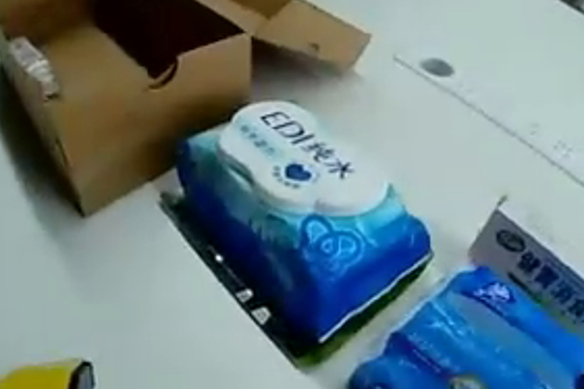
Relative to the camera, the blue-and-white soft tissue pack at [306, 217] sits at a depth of 22.2 centimetres.
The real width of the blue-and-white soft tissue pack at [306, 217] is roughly 13.8 centimetres.
